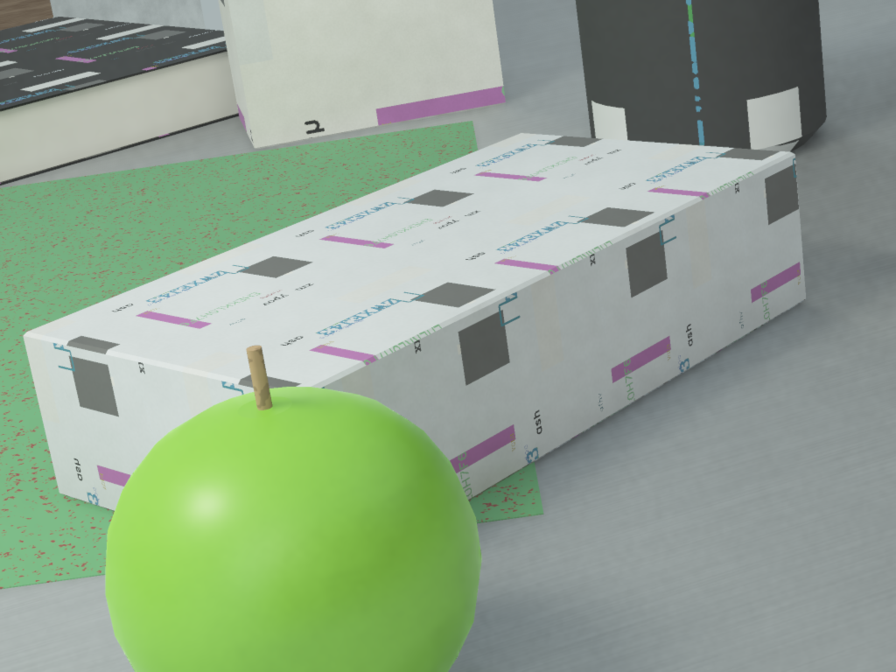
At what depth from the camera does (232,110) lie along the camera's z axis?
79.1 cm

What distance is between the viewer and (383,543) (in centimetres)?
26.9

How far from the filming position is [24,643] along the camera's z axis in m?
0.34

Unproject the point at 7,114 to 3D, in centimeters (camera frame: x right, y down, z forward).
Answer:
(-17.8, -9.0, 72.4)

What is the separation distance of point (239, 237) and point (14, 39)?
35.3 centimetres

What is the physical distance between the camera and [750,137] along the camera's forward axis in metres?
0.59

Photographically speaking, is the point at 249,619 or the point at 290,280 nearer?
the point at 249,619

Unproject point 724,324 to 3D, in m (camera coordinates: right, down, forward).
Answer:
(0.067, -0.003, 0.437)

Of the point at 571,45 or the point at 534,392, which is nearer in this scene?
the point at 534,392

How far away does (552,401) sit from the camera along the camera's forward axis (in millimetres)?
391

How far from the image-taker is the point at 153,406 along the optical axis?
371mm

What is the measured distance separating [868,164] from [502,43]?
0.32 m

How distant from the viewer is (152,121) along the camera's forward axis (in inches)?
30.18

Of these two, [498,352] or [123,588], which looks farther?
[498,352]

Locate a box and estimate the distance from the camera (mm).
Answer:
(446, 304), 373 mm

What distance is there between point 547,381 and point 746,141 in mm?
226

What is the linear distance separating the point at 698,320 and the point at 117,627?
0.624ft

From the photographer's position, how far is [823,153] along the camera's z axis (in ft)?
1.96
